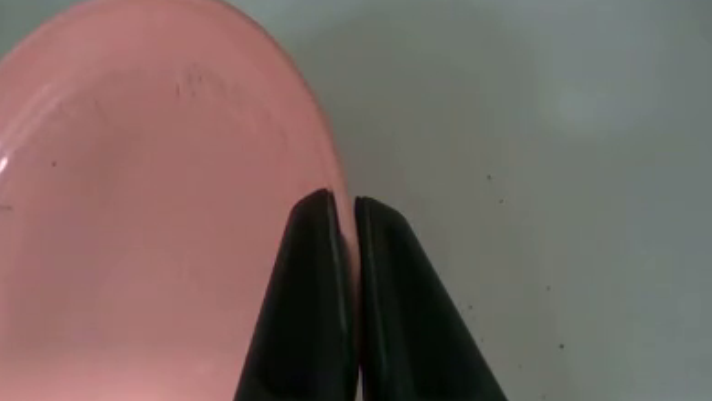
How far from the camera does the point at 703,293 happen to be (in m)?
0.152

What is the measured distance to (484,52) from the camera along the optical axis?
263 mm

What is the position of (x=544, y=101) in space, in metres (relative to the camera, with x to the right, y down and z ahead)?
(0.068, -0.036, 0.227)

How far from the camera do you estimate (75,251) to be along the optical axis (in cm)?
16.9

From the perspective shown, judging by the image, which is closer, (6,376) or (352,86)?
(6,376)

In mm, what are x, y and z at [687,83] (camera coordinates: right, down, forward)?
(111, -39, 213)

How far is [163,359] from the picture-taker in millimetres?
151

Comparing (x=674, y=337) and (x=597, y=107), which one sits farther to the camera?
(x=597, y=107)

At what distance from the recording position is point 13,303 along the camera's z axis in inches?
6.67

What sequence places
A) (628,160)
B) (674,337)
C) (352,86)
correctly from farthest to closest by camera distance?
(352,86) > (628,160) > (674,337)

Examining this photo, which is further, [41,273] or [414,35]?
[414,35]

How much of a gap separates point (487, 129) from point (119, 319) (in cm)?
14.3

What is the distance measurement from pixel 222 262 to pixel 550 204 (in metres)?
0.102

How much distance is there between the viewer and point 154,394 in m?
0.149

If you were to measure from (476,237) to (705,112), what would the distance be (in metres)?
0.085

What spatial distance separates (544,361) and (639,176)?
0.072 meters

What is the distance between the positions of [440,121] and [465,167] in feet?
0.102

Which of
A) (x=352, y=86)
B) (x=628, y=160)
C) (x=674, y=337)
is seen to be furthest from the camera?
(x=352, y=86)

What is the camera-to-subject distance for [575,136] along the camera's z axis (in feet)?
0.684

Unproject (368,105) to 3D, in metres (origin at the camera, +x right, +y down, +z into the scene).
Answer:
(0.005, -0.040, 0.257)

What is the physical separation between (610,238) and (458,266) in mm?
42

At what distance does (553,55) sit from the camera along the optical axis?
24.7 cm

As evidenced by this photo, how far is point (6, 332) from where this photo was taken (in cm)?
16.6
